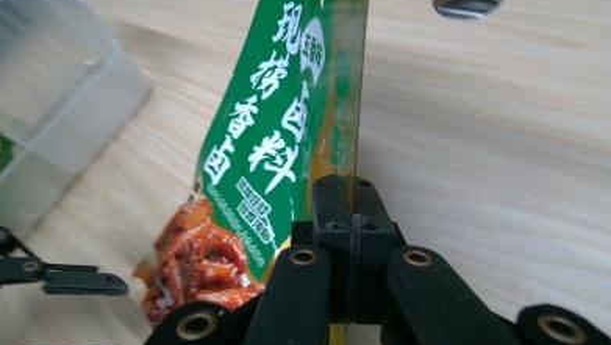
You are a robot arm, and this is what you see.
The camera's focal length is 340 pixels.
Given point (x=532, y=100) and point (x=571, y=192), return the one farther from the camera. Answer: Point (x=532, y=100)
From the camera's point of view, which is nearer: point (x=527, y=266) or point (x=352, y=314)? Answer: Point (x=352, y=314)
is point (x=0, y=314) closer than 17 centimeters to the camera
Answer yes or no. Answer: No
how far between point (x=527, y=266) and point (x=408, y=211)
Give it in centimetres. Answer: 6.2 centimeters
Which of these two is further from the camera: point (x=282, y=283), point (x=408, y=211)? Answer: Point (x=408, y=211)
